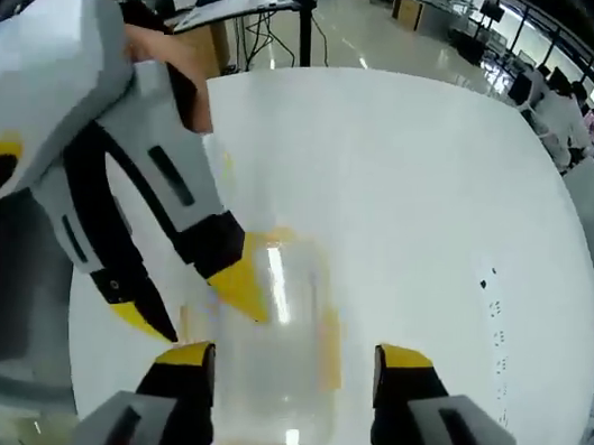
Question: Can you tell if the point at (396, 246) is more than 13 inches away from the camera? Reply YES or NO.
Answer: NO

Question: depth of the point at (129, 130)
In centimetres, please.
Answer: 6.2

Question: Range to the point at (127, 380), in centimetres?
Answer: 17.6

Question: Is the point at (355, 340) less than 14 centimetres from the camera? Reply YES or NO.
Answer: NO

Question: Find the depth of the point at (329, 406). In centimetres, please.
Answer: 18.1

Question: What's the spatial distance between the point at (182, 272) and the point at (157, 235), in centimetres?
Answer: 6.5

